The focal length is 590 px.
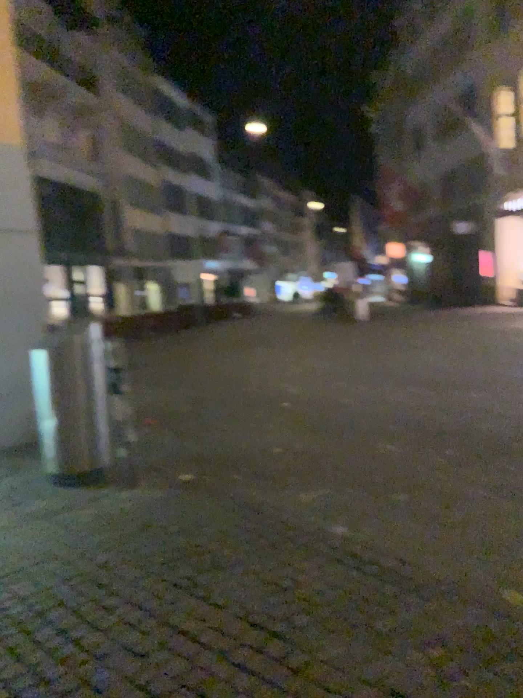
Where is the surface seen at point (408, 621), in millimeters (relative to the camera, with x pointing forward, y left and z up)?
(2521, -635, -1199)

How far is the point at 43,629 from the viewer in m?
2.68

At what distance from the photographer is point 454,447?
4.76m

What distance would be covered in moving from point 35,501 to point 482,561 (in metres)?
3.05

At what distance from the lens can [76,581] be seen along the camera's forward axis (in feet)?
10.1

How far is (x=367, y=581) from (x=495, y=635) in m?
0.65

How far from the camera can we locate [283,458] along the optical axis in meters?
4.81

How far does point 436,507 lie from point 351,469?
896 mm

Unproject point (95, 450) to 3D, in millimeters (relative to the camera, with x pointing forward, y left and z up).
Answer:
(4637, 1299, -854)

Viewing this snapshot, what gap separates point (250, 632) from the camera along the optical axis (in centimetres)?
252

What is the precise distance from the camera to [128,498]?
164 inches

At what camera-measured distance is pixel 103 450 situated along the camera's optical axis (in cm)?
468

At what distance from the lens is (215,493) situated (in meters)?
4.17

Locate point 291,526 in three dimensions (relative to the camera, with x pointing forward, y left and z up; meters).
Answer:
(3.55, -0.19, -1.11)

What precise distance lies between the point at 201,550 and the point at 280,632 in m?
0.91

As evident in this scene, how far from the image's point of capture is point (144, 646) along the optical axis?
2.49 m
